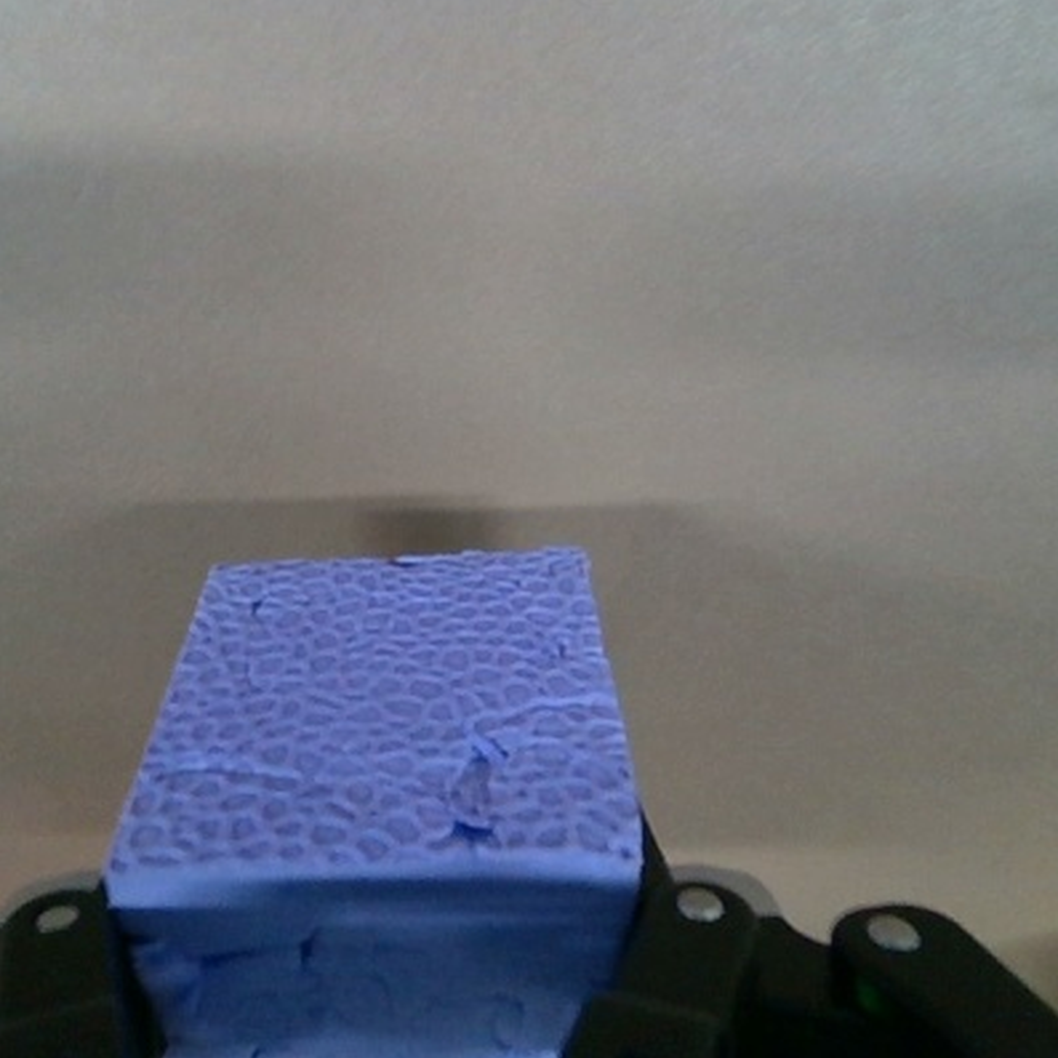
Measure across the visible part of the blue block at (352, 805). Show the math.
Actual size ≈ 5.8 cm
Edge pixels: (125, 810), (636, 801)
Size in the image = √((636 - 125)² + (810 - 801)²) = 511 px
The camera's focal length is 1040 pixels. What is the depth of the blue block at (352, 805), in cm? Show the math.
Depth = focal length × actual size / size in the image = 1040 × 5.8 / 511 = 11.8 cm
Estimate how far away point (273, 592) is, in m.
0.153
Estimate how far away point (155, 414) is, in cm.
19.9
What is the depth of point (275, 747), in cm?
12.3
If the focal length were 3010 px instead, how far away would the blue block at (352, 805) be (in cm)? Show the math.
Depth = focal length × actual size / size in the image = 3010 × 5.8 / 511 = 34.2 cm
